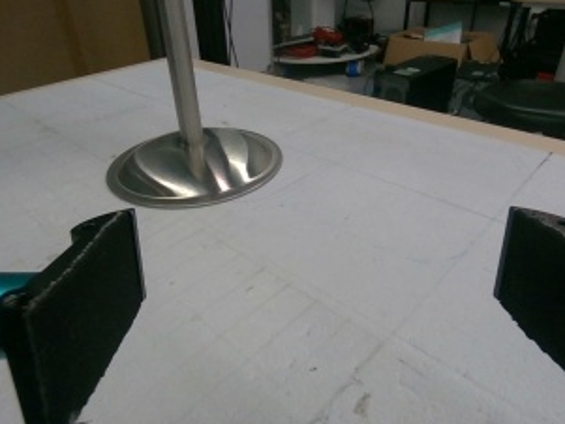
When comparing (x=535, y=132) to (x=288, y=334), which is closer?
(x=288, y=334)

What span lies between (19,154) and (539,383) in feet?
1.425

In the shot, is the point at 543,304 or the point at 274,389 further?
the point at 274,389

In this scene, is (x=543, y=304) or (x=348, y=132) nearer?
(x=543, y=304)

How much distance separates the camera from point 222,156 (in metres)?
0.335

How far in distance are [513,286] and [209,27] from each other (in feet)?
5.161

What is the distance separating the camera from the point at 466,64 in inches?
78.91

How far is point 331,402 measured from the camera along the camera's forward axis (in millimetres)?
161

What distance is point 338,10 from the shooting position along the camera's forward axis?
2.940 meters

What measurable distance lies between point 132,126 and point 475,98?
0.990 meters

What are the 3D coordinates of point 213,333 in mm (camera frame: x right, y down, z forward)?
(-33, 57, 193)

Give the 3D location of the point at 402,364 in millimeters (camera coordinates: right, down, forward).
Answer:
(51, 66, 175)

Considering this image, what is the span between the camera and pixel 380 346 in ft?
0.604

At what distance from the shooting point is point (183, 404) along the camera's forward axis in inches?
6.40

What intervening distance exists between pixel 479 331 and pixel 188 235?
173 millimetres

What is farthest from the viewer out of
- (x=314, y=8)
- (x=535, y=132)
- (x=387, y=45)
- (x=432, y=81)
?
(x=314, y=8)

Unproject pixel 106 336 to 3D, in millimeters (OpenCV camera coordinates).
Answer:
(-35, 25, 80)

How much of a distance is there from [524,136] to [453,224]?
0.180 metres

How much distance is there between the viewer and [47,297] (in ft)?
0.207

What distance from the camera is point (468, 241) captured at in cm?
24.7

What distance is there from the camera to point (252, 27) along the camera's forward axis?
2.310 meters

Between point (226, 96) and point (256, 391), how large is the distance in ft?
1.358

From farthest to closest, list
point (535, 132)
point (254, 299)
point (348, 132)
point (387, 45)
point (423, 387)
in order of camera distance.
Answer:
point (387, 45)
point (535, 132)
point (348, 132)
point (254, 299)
point (423, 387)
